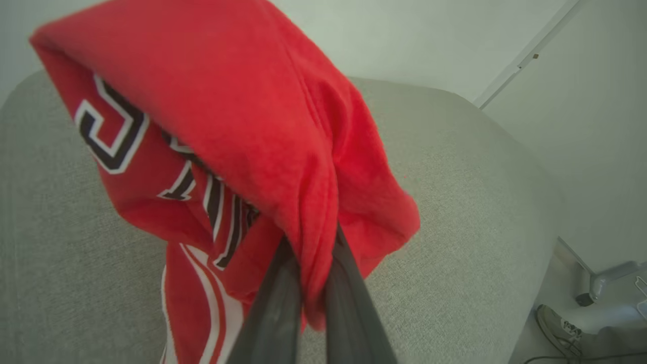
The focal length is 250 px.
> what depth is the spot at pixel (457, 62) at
64.2 centimetres.
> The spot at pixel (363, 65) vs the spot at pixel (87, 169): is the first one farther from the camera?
Yes.
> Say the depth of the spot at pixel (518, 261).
27.6 centimetres.
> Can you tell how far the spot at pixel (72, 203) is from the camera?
15.3 centimetres.
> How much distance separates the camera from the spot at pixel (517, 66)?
75.7 centimetres.
